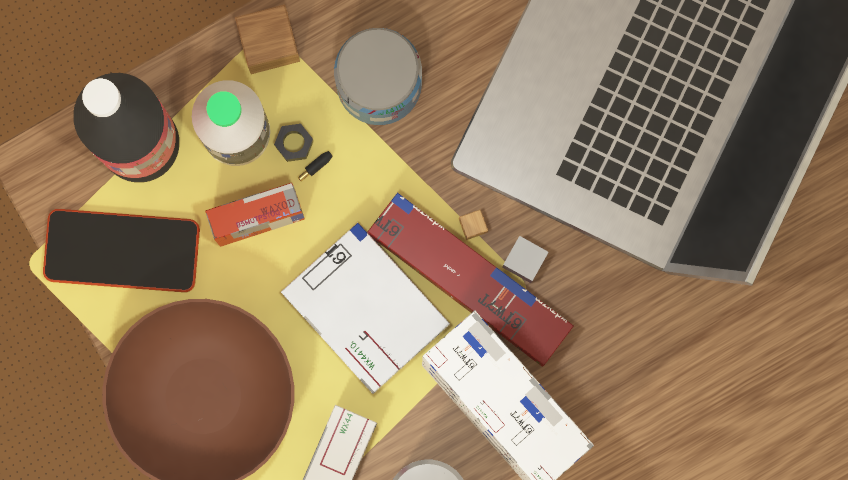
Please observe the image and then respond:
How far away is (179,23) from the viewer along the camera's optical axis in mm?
3130

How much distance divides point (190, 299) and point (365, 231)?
6.91 inches

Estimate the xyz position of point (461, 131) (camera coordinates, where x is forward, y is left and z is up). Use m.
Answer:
(2.414, -0.036, 0.103)

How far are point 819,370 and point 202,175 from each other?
610 mm

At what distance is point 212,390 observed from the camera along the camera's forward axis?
2387 millimetres

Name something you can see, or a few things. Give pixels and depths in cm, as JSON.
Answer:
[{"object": "box", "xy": [365, 308], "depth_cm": 237.1}, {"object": "phone", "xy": [121, 250], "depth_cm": 239.4}]

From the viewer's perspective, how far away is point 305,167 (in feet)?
7.88

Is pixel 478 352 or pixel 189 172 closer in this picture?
pixel 478 352

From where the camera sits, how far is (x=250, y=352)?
2.38 m

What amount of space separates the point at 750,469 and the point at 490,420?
1.077 ft

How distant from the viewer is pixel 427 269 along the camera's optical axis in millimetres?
2364

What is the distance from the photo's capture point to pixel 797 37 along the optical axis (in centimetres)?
235.2

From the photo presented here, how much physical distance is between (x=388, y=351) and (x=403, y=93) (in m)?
0.24

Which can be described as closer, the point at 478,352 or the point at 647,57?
the point at 478,352

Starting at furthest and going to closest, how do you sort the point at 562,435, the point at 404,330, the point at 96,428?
the point at 96,428 > the point at 404,330 > the point at 562,435

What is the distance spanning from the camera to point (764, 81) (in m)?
2.38

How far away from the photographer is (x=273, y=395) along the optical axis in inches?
93.35

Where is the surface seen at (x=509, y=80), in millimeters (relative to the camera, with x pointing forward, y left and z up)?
(2407, -81, 151)
